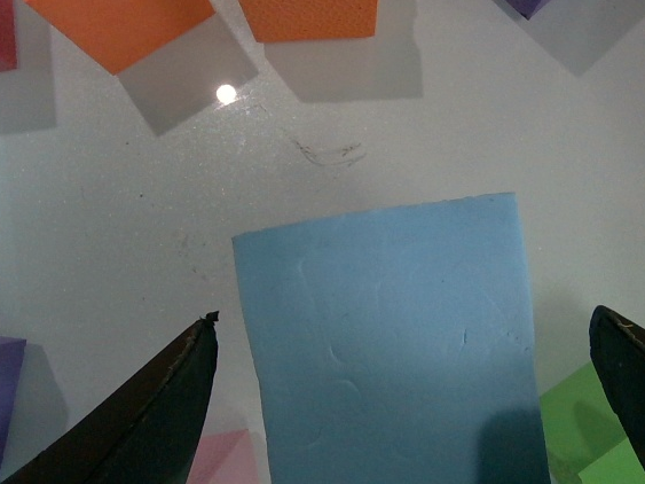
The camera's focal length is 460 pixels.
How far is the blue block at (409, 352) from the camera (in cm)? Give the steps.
Actual size ≈ 5.3 cm
Endpoints: (256, 371), (532, 337)
Apparent size = √((532 − 256)² + (371 − 337)²) = 278 px
Depth = focal length × actual size ÷ apparent size = 460 × 5.3 ÷ 278 = 8.8 cm
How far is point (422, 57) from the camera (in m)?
0.227
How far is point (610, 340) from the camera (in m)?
0.093
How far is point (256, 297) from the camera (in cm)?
8.8
